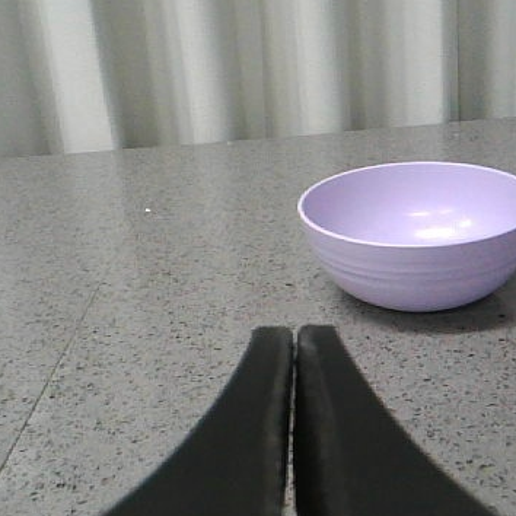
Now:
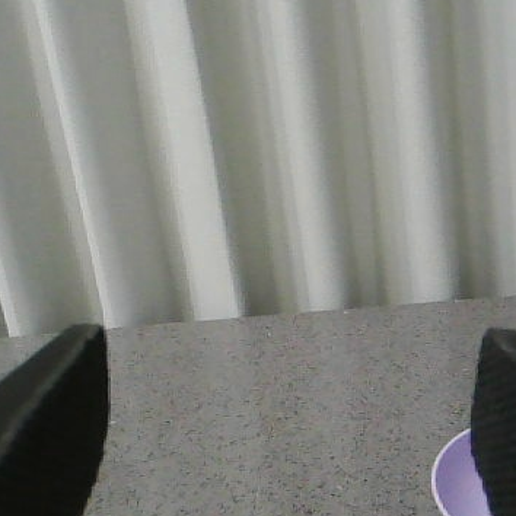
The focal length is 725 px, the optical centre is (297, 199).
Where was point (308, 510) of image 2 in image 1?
[167, 273]
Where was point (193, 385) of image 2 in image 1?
[53, 196]
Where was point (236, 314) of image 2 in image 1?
[110, 147]
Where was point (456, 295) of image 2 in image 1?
[347, 128]
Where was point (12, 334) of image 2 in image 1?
out of view
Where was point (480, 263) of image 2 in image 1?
[371, 97]
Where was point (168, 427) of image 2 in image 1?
[18, 225]
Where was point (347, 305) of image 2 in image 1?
[232, 138]
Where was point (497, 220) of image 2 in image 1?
[390, 49]
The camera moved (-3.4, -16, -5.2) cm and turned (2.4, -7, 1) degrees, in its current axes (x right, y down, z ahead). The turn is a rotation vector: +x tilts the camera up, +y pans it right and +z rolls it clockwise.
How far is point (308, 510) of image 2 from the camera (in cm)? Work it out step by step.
In image 1: (167, 273)
Lens distortion: small
With the camera's turn undone = (167, 273) rotated by (-2.4, 7, -1) degrees = (258, 304)
Shift in y = 304 − 510 = -206 px
Pixels from centre = 304 − 199 = 105 px
Depth = (focal length × move down − pixels from centre × move ahead) / shift = (725 × (-16) − 105 × (-5.2)) / (-206) = (-11600 − (-546)) / (-206) = -11054 / (-206) = 53.7 cm
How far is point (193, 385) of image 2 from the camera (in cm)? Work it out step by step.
In image 1: (53, 196)
Lens distortion: small
With the camera's turn undone = (53, 196) rotated by (-2.4, 7, -1) degrees = (148, 229)
Shift in y = 229 − 385 = -156 px
Pixels from centre = 229 − 199 = 30 px
Depth = (focal length × move down − pixels from centre × move ahead) / shift = (725 × (-16) − 30 × (-5.2)) / (-156) = (-11600 − (-156)) / (-156) = -11444 / (-156) = 73.4 cm
